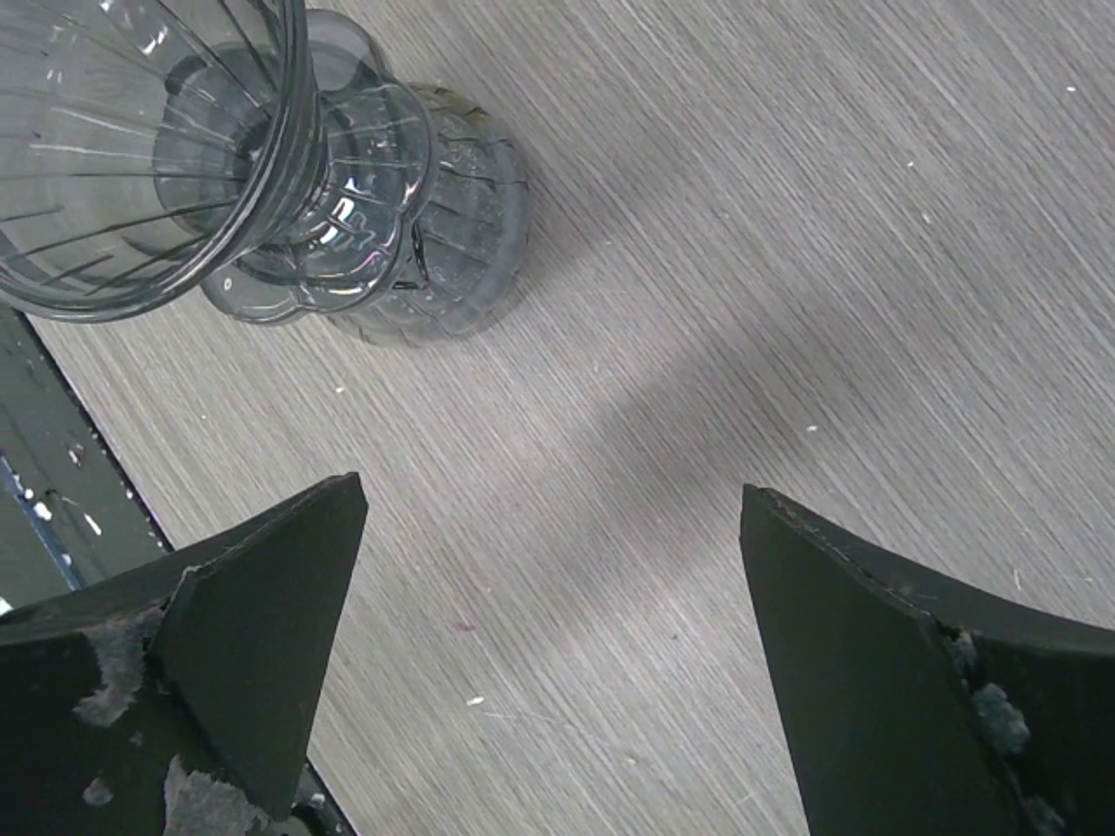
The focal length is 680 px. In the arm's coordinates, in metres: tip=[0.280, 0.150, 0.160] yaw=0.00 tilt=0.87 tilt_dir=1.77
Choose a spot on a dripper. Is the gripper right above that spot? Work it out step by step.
Dripper: pixel (157, 157)
Going straight down, the gripper lands at: (629, 450)
Offset right in the image ≈ -0.122 m
Offset up in the image ≈ 0.090 m
Image right, in the arm's axes = (cos(yaw), sin(yaw)) = (cos(0.00), sin(0.00)) = (1.000, 0.000)
Image up, in the arm's axes = (-sin(yaw), cos(yaw)) = (0.000, 1.000)
Move = offset right × image right + offset up × image up = -0.122 × (1.000, 0.000) + 0.090 × (0.000, 1.000) = (-0.122, 0.090) m
Goal = tip + move = (0.280, 0.150) + (-0.122, 0.090) = (0.158, 0.240) m
Distance to move = √((-0.122)² + 0.090²) = 0.152 m
Lined up (within 0.02 m)? 0.152 ≥ 0.02, so no
